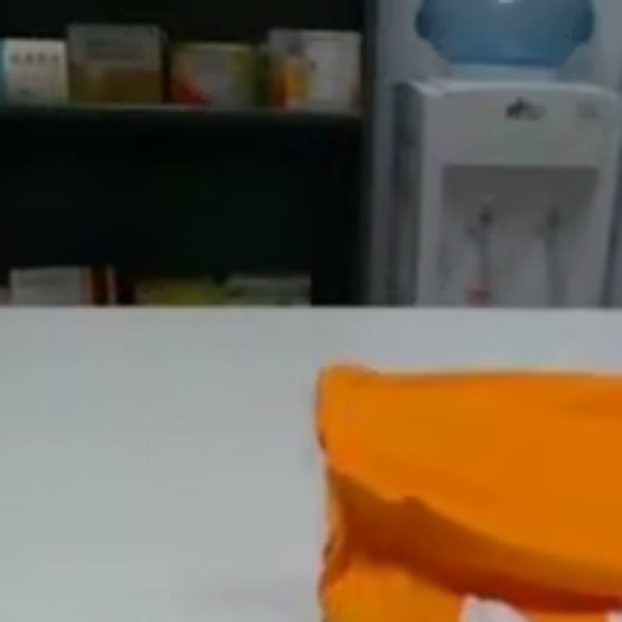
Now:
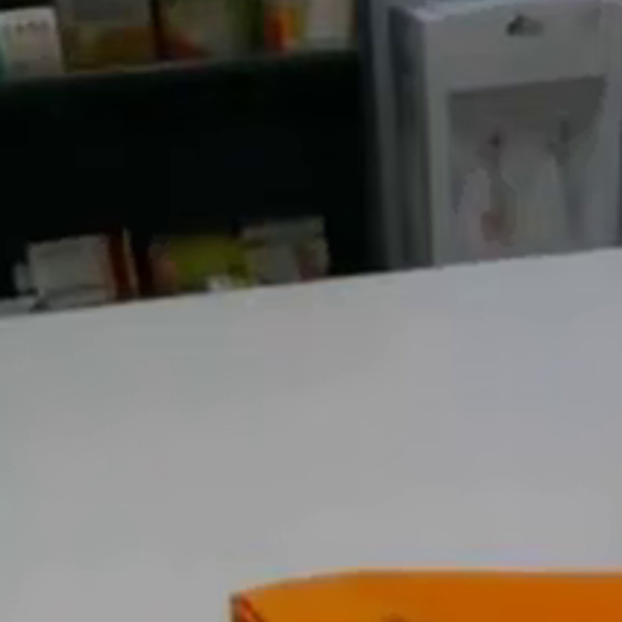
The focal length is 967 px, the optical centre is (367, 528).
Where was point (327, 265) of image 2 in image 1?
hidden
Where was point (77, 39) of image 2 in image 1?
[85, 74]
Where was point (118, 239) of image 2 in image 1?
[102, 275]
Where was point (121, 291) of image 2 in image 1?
hidden
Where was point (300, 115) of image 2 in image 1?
[298, 175]
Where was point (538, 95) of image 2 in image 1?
[531, 178]
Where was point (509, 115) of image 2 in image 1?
[501, 195]
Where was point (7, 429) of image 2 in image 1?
out of view
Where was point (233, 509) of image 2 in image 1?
[133, 509]
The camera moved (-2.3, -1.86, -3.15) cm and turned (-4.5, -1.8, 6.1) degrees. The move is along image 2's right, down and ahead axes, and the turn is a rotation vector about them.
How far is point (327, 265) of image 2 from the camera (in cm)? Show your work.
Same point in image 1: hidden, so can't triangulate
Estimated depth ≈ 172.6 cm
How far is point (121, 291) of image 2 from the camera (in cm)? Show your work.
Same point in image 1: hidden, so can't triangulate
Estimated depth ≈ 170.7 cm
